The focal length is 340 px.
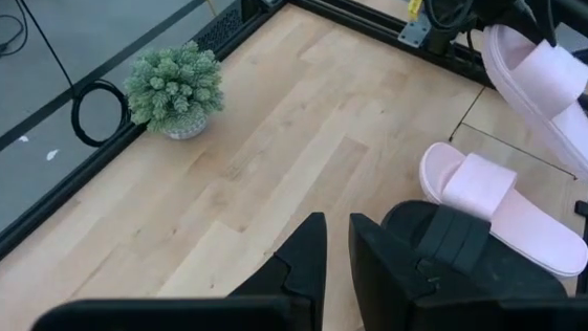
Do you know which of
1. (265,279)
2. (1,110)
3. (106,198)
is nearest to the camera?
(265,279)

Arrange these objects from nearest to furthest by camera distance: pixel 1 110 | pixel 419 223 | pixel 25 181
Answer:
pixel 419 223, pixel 25 181, pixel 1 110

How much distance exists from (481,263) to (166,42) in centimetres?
206.0

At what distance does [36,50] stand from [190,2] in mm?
913

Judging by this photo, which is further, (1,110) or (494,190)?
(1,110)

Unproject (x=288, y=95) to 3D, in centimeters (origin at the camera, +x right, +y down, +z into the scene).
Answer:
(-0.9, -13.5, 66.2)

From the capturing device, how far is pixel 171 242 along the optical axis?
19.53 inches

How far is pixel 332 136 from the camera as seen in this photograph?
0.614 m

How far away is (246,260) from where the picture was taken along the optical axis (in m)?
0.487

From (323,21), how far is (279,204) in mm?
483

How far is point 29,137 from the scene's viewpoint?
1.611 m

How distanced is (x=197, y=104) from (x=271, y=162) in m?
0.151

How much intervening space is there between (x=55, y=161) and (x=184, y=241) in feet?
4.562

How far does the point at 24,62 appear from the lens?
1.877 metres

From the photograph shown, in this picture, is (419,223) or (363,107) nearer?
(419,223)

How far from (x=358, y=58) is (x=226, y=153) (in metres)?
0.364

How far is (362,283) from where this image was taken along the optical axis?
89mm

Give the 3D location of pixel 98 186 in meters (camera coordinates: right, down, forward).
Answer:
(-0.305, 0.034, 0.539)

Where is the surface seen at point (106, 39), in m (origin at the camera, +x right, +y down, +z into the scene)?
(-1.083, -0.730, 2.013)

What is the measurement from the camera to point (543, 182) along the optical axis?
58.5 cm

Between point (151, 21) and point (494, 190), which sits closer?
point (494, 190)

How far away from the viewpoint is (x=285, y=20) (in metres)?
0.784

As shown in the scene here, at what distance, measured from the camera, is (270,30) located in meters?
0.763
